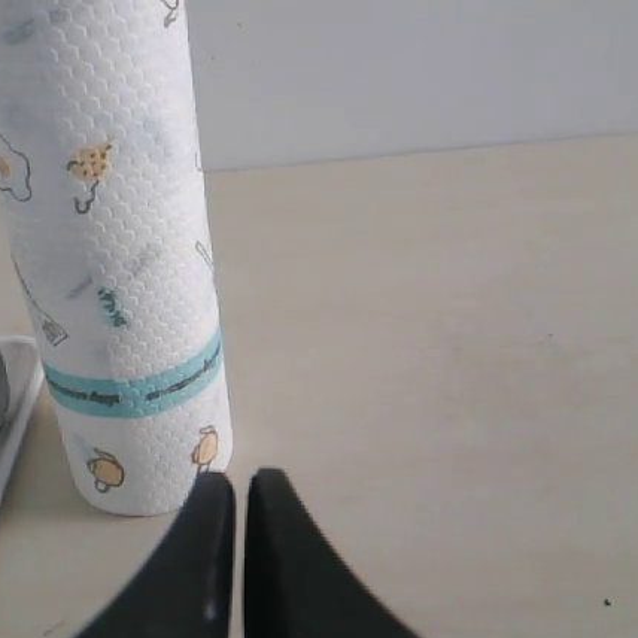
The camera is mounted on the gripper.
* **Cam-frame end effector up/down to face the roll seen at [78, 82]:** up
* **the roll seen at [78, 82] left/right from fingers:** 5.2cm to the left
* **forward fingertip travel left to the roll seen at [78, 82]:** 14.8cm
